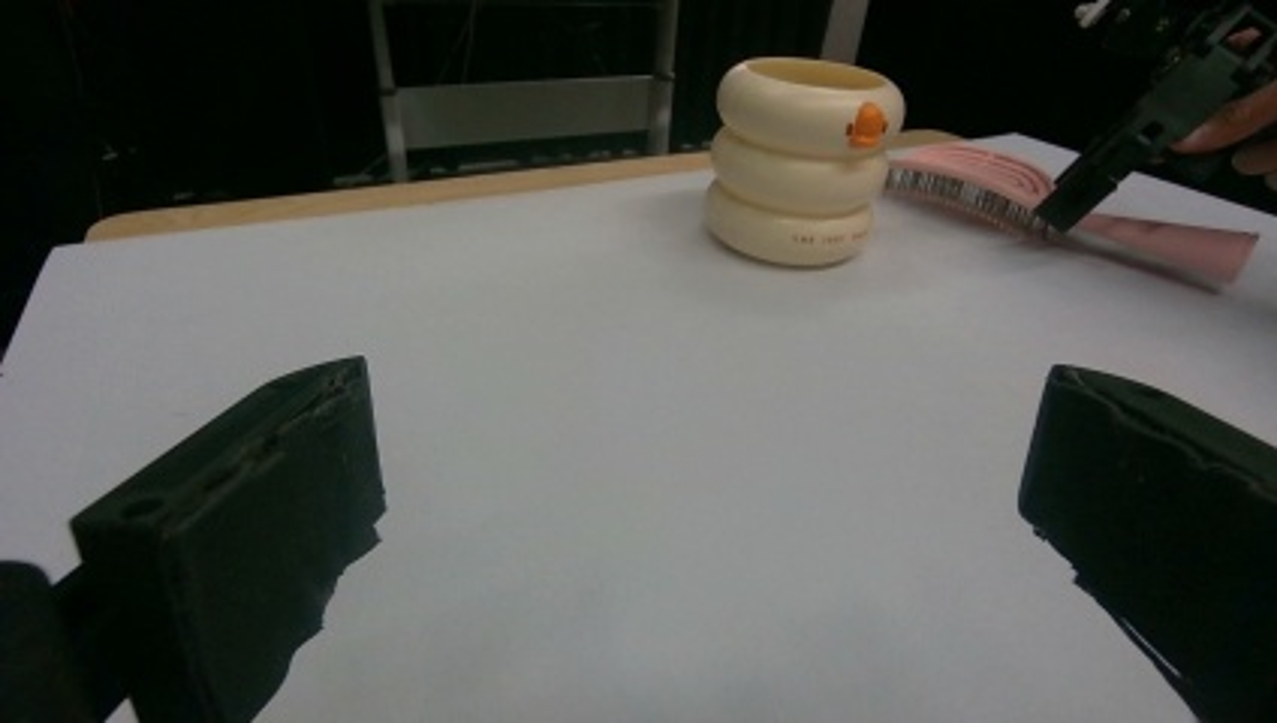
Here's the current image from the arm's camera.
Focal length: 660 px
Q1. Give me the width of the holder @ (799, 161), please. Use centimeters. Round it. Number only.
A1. 10

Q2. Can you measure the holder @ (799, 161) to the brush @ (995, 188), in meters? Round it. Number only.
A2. 0.18

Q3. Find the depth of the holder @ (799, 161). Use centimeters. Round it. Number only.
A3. 35

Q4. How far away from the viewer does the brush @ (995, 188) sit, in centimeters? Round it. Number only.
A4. 44

